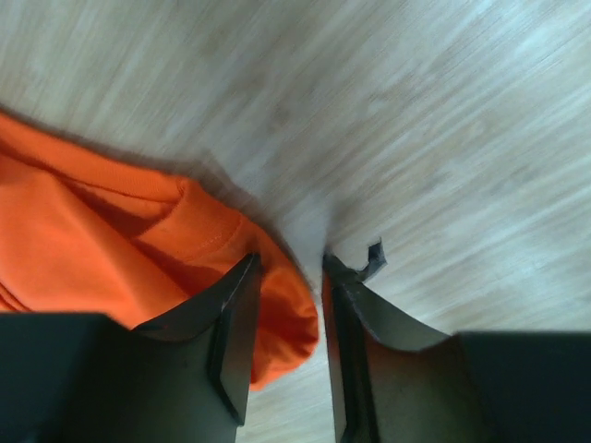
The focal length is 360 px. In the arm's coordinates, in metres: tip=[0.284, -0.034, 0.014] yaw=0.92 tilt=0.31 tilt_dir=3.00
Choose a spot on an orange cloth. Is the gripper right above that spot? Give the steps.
Orange cloth: at (115, 239)
Where the gripper would land: (290, 264)
Gap right in the image ≈ -0.064 m
Gap up in the image ≈ 0.017 m
Image right, in the arm's axes = (cos(yaw), sin(yaw)) = (cos(0.92), sin(0.92)) = (0.606, 0.796)
Image up, in the arm's axes = (-sin(yaw), cos(yaw)) = (-0.796, 0.606)
Move = gap right × image right + gap up × image up = -0.064 × (0.606, 0.796) + 0.017 × (-0.796, 0.606) = (-0.052, -0.041) m
New position = tip + move = (0.284, -0.034) + (-0.052, -0.041) = (0.232, -0.075) m
Distance to move = √((-0.052)² + (-0.041)²) = 0.066 m
Lined up (within 0.02 m)? 0.066 ≥ 0.02, so no
